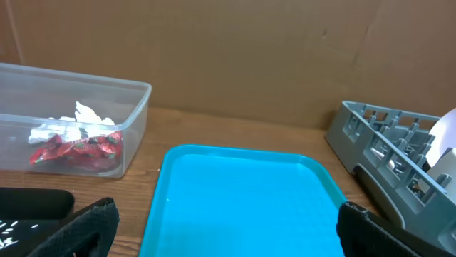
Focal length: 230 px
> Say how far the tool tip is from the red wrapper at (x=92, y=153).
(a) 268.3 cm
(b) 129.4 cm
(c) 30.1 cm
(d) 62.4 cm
c
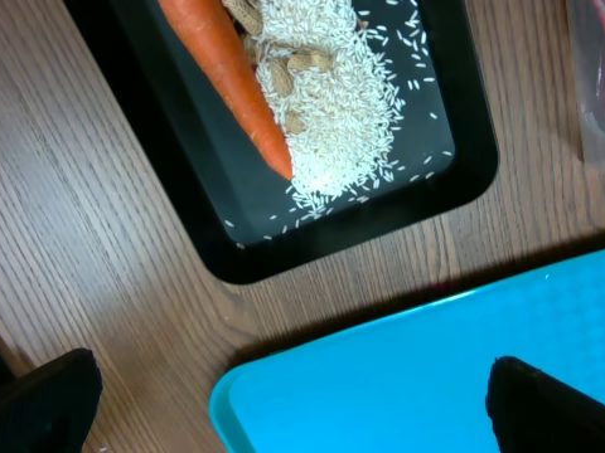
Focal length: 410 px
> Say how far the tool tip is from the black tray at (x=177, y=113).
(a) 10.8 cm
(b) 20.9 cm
b
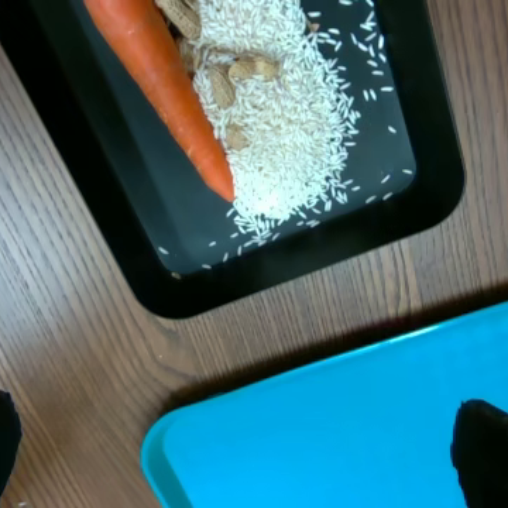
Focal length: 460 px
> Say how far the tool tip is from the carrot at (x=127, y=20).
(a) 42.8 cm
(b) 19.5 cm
b
